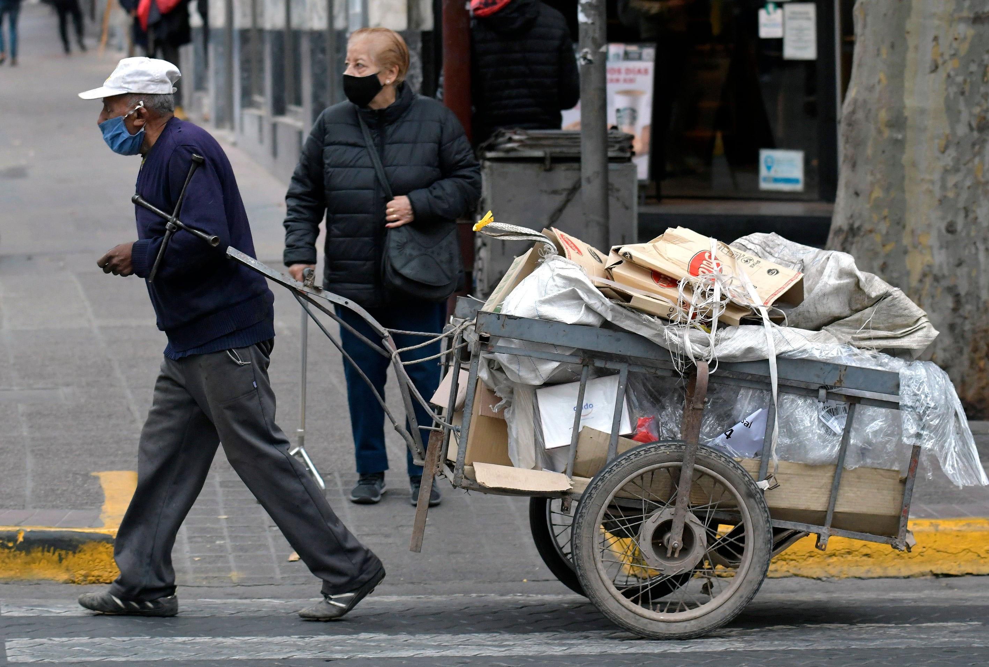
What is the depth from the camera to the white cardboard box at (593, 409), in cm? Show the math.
Edge pixels: (541, 420), (625, 403)
True span parallel to the image plane ≈ 27.9 cm
Span in pixels = √((625 - 541)² + (420 - 403)²) = 86 px
Focal length ≈ 2630 px
Depth = focal length × true span / span in pixels = 2630 × 27.9 / 86 = 853.2 cm
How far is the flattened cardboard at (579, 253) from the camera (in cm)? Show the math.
Edge pixels: (542, 231), (609, 276)
True span parallel to the image plane ≈ 26.7 cm
Span in pixels = √((609 - 542)² + (276 - 231)²) = 81 px
Depth = focal length × true span / span in pixels = 2630 × 26.7 / 81 = 866.9 cm
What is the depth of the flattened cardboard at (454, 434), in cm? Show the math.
Edge pixels: (457, 411), (451, 461)
True span parallel to the image plane ≈ 17.5 cm
Span in pixels = √((457 - 451)² + (461 - 411)²) = 50 px
Depth = focal length × true span / span in pixels = 2630 × 17.5 / 50 = 920.5 cm
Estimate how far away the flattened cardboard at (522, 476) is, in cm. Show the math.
Edge pixels: (475, 473), (571, 486)
True span parallel to the image plane ≈ 31.0 cm
Span in pixels = √((571 - 475)² + (486 - 473)²) = 97 px
Depth = focal length × true span / span in pixels = 2630 × 31.0 / 97 = 840.5 cm
